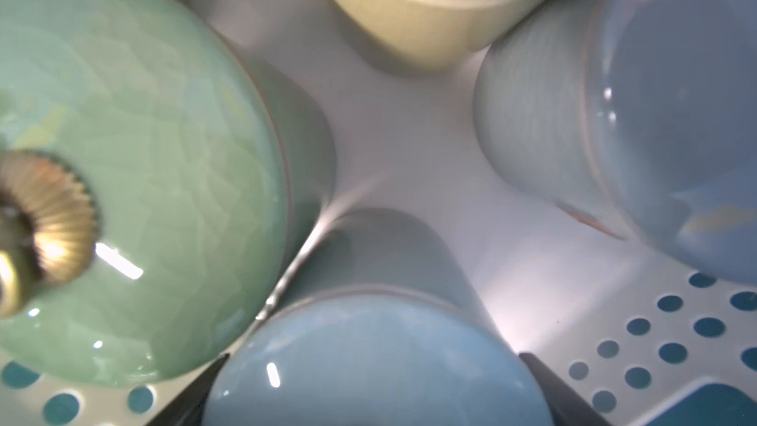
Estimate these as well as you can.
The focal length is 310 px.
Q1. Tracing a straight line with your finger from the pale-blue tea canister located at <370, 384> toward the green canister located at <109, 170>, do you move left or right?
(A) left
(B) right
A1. A

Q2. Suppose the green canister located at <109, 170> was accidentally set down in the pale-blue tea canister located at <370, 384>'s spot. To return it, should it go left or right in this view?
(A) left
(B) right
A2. A

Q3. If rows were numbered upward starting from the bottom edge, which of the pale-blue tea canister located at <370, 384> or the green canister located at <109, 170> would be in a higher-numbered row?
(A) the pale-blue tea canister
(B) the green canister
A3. B

